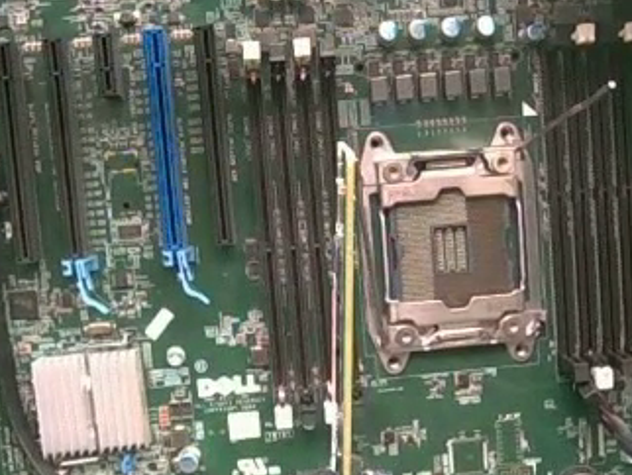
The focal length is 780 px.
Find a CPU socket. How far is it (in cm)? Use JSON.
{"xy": [450, 226], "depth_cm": 33.2}
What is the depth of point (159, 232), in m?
0.329
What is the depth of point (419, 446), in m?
0.342
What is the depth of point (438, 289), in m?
0.333
